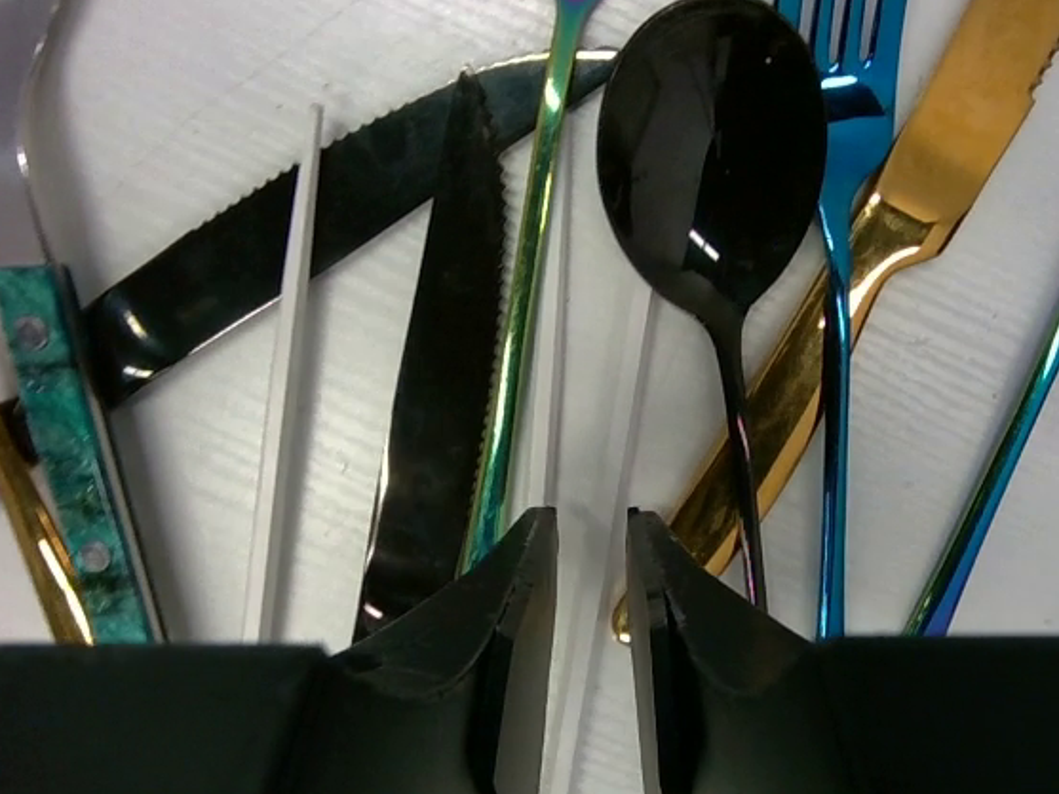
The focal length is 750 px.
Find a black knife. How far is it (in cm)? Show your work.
Pixel: (432, 453)
Edge pixels: (401, 355), (493, 372)
Apparent size = √((493 − 401)² + (372 − 355)²) = 94 px
Actual size ≈ 1.9 cm
Distance = focal length × actual size ÷ apparent size = 750 × 1.9 ÷ 94 = 15.2 cm
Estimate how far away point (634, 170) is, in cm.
12.4
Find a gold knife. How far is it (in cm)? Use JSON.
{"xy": [968, 114], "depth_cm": 13.4}
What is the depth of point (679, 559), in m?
0.111
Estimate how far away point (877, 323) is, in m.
0.148
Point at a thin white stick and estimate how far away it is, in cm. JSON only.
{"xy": [267, 546], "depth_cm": 16.3}
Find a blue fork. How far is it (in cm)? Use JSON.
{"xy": [858, 82], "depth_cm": 13.0}
